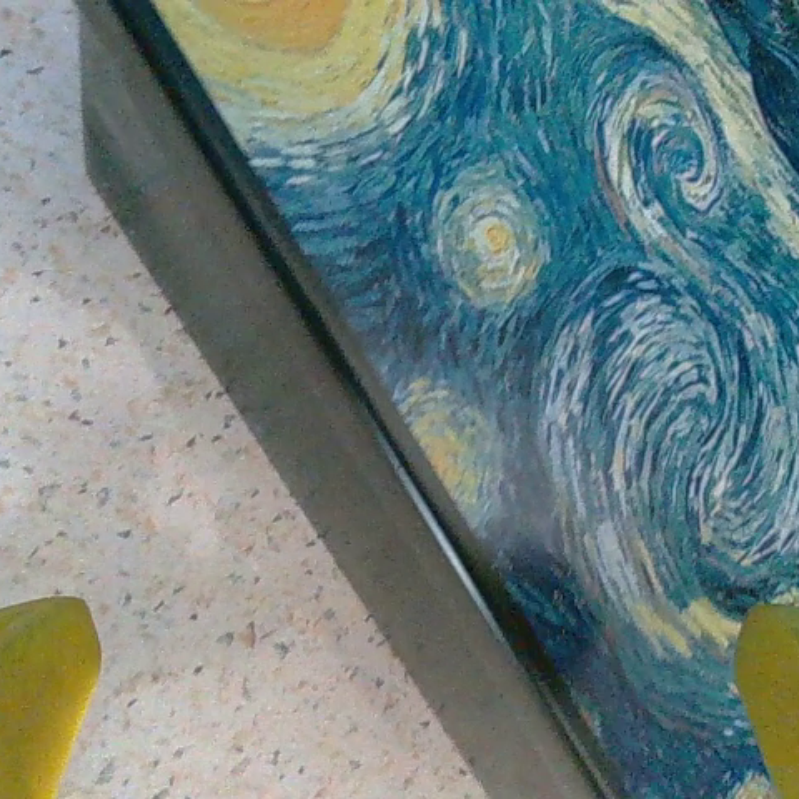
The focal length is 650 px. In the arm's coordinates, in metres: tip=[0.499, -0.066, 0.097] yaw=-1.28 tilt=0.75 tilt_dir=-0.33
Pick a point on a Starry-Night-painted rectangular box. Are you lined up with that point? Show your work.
Starry-Night-painted rectangular box: at (555, 283)
Where the gripper would land if lowered straight down: (264, 564)
Gap right in the image ≈ 0.022 m
Gap up in the image ≈ 0.054 m
Image right, in the arm's axes = (cos(yaw), sin(yaw)) = (cos(-1.28), sin(-1.28)) = (0.287, -0.958)
Image up, in the arm's axes = (-sin(yaw), cos(yaw)) = (0.958, 0.287)
Move = gap right × image right + gap up × image up = 0.022 × (0.287, -0.958) + 0.054 × (0.958, 0.287) = (0.058, -0.006) m
Target = tip + move = (0.499, -0.066) + (0.058, -0.006) = (0.557, -0.072) m
Length of the move = √(0.058² + (-0.006)²) = 0.058 m
Lined up (within 0.02 m)? 0.058 ≥ 0.02, so no
